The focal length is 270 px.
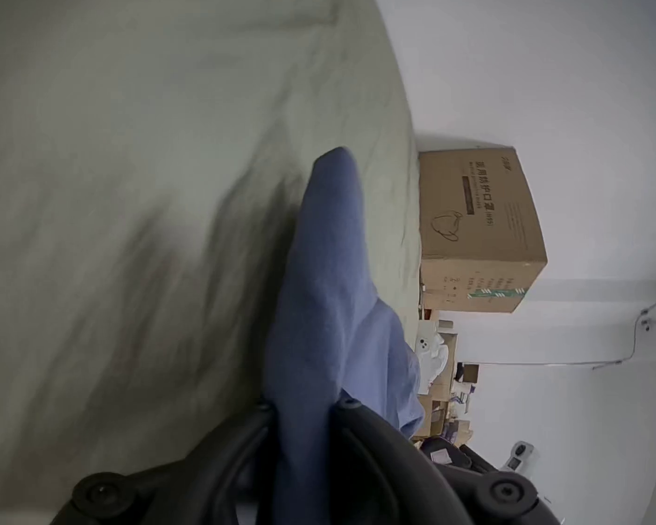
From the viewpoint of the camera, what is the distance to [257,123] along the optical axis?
11.1 centimetres

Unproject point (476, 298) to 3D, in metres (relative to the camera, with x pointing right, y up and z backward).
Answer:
(0.682, -0.152, -1.091)

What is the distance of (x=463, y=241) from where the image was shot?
2.969ft

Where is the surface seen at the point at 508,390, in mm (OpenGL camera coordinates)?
(2095, -1399, -2359)

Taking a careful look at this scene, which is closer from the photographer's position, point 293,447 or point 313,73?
point 293,447

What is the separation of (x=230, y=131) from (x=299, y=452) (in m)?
0.124

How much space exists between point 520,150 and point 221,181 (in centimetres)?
143.2

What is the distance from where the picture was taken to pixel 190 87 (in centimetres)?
7.5

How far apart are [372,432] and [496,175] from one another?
4.094 ft

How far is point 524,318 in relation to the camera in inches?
92.46

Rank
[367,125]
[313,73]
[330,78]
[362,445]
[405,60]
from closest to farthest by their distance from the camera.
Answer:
[362,445], [313,73], [330,78], [367,125], [405,60]

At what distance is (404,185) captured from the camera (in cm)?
56.2

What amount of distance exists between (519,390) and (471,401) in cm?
60.8

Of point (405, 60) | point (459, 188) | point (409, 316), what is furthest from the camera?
point (459, 188)

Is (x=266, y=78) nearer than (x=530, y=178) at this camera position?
Yes

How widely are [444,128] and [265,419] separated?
129.9 centimetres

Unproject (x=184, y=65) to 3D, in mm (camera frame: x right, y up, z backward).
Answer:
(-49, 73, -70)

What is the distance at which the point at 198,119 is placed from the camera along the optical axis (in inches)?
3.17

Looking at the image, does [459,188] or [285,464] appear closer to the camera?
[285,464]

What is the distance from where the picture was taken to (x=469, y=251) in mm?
880

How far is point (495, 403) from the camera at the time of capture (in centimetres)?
234.7

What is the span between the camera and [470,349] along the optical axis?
251.4cm

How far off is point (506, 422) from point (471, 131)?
2.961 meters
